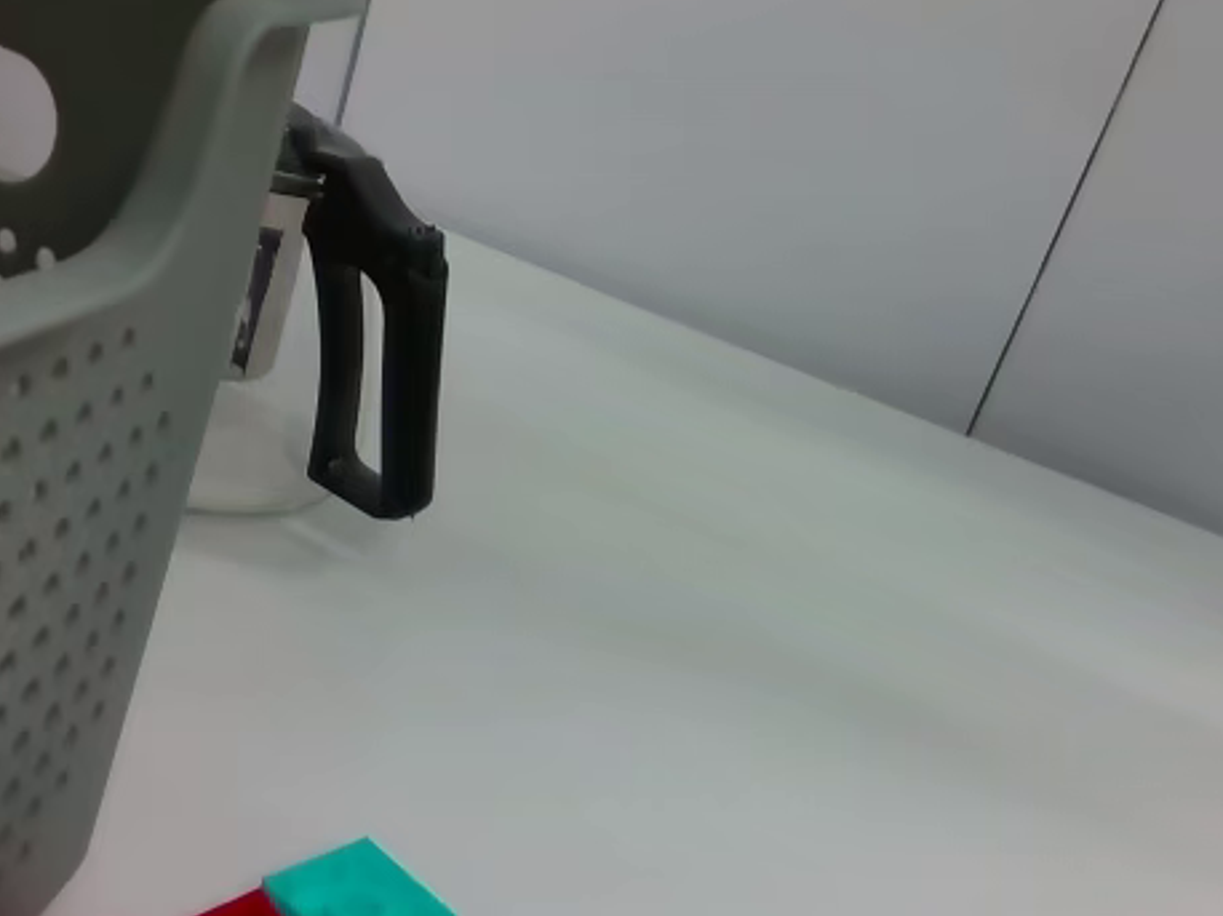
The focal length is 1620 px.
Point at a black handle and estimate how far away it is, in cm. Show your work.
Pixel: (361, 231)
Endpoints: (367, 155), (385, 515)
Size in pixels = √((385 - 367)² + (515 - 155)²) = 360 px
Physical size ≈ 10.9 cm
Distance from the camera = focal length · physical size / size in pixels = 1620 · 10.9 / 360 = 49.0 cm
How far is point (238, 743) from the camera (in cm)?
41.7
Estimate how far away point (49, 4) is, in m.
0.32
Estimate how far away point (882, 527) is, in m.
0.70
